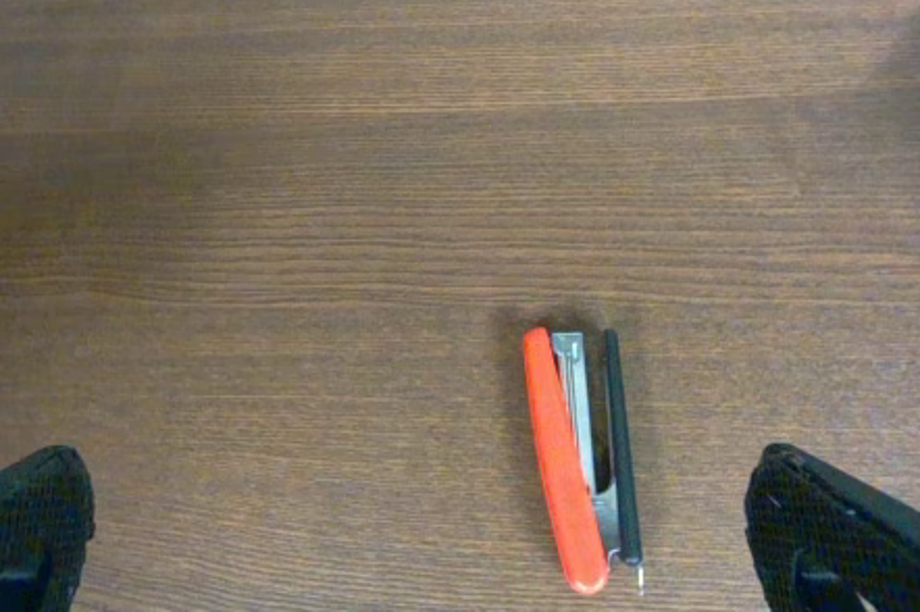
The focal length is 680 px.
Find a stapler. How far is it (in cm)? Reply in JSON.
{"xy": [594, 508], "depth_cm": 26.5}
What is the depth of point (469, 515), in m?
0.289
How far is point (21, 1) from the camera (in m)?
0.448
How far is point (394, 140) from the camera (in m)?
0.359
